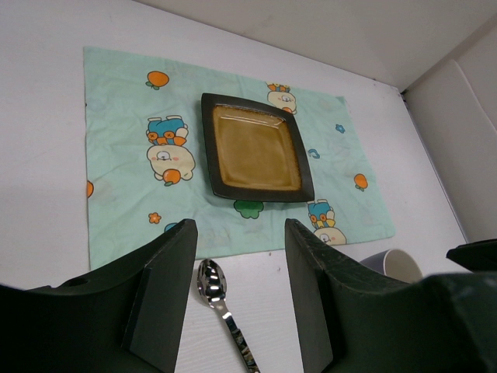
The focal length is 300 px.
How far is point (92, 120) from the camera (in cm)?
42.5
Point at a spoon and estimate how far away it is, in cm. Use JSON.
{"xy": [211, 280], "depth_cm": 38.4}
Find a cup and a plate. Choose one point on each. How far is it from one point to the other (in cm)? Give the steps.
Cup: pixel (394, 263), depth: about 46.5 cm
Plate: pixel (258, 162), depth: about 52.5 cm
Offset in the image plane: about 26.3 cm
Depth offset = 52.5 - 46.5 = 6.0 cm
Distance = sqrt(offset in the image plane^2 + depth offset^2) = sqrt(26.3^2 + 6.0^2) = 27.0 cm
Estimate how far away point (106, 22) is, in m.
0.511
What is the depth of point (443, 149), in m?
0.853
